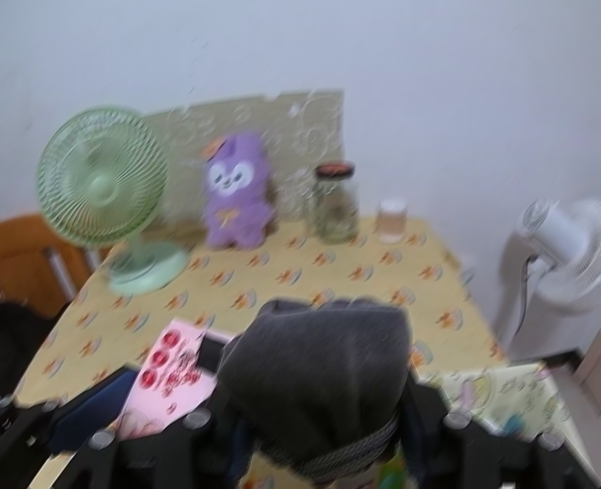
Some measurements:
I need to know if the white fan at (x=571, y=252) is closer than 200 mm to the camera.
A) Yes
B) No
B
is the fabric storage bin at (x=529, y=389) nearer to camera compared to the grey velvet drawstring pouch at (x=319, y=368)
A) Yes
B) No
B
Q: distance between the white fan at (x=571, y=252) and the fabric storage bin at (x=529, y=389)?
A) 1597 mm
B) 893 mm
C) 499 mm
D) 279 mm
C
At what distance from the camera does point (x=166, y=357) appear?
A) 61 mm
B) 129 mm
B
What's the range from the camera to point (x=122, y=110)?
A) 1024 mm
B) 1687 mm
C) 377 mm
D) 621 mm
C
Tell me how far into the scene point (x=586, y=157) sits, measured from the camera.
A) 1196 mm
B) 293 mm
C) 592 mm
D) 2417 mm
C
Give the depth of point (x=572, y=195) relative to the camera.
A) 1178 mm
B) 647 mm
B
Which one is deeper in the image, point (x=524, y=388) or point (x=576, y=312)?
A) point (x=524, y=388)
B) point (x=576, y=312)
B
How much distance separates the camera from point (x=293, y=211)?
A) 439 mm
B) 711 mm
B
